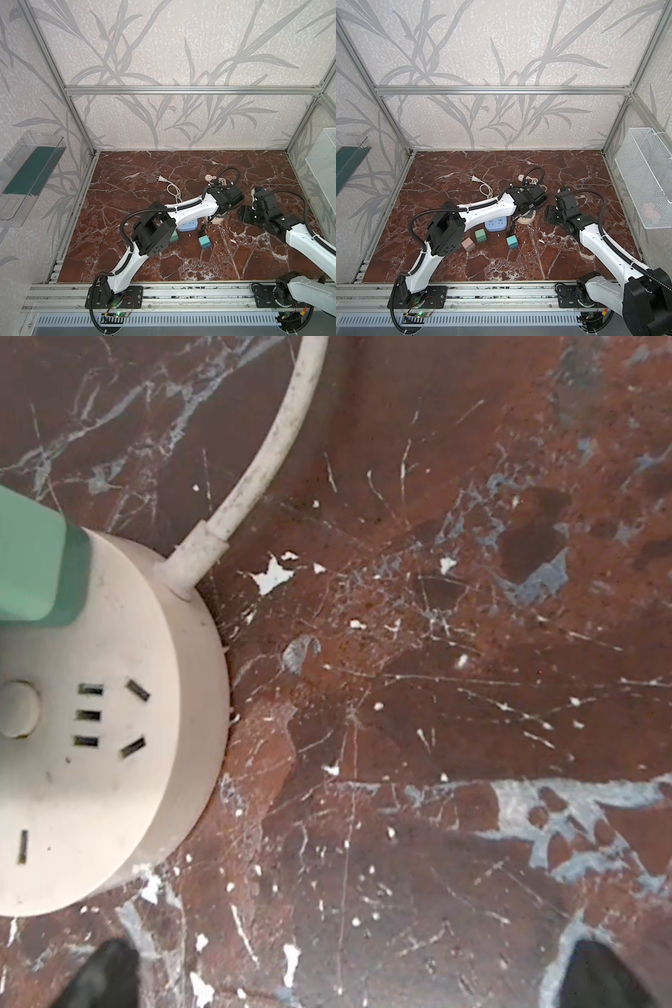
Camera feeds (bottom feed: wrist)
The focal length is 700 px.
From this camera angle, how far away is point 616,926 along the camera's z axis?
177 mm

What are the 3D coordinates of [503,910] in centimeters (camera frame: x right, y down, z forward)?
(4.2, 5.5, 18.5)

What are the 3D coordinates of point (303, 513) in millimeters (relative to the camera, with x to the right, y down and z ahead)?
(-10, -45, 204)

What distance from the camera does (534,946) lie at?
18.3 cm

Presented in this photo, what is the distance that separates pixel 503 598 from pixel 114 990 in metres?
0.132

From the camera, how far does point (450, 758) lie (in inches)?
7.47

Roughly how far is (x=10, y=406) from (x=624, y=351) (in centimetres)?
20.1

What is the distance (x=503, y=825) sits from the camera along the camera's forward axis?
18.6 centimetres

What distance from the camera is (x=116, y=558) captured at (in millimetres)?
187

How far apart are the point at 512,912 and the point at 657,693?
0.063 meters

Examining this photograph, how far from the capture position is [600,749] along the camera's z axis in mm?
179

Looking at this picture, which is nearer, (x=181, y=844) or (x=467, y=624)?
(x=467, y=624)

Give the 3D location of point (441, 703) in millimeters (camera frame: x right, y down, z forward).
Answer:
(28, 7, 191)

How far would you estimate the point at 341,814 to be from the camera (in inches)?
7.82

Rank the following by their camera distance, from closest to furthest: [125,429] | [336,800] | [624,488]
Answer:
[624,488], [336,800], [125,429]

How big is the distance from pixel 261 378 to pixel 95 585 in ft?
0.258

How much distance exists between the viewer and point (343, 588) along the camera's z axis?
0.199m

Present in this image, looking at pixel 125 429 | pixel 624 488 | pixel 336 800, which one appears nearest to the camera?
pixel 624 488

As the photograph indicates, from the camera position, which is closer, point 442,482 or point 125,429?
point 442,482

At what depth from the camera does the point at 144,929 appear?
216 millimetres

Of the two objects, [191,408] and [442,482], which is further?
[191,408]

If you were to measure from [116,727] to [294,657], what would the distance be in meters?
0.051

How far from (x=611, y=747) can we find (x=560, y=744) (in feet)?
0.041
